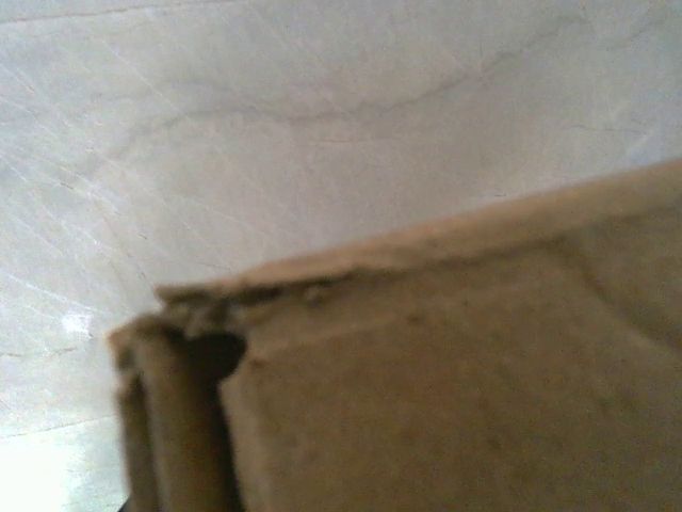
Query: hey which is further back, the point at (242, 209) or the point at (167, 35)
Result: The point at (242, 209) is further.
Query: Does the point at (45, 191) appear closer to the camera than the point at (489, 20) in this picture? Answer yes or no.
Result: yes
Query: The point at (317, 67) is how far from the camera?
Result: The camera is 0.202 m from the point at (317, 67).
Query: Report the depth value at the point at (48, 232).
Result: I'd say 0.195 m.
